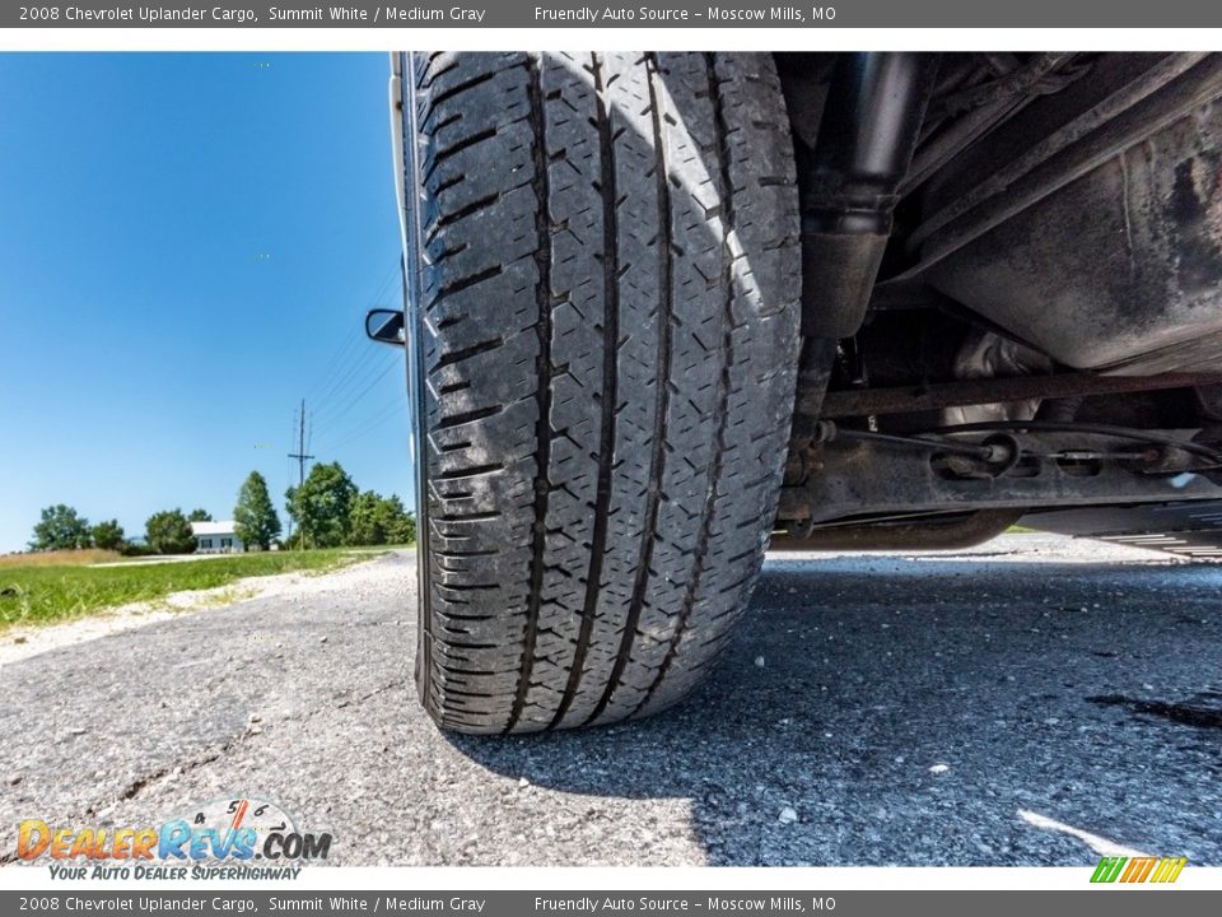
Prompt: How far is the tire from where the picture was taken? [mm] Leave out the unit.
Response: 433

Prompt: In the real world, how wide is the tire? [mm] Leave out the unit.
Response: 237

